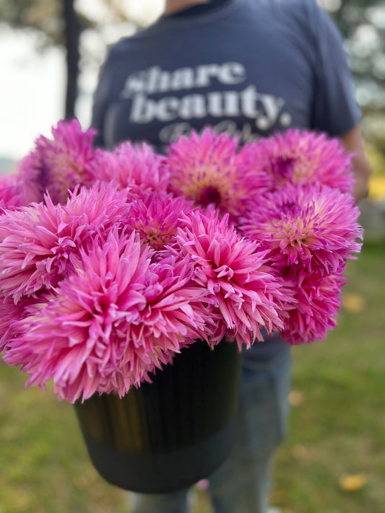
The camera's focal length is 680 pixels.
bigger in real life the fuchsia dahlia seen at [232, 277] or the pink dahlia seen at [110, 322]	pink dahlia
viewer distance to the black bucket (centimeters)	108
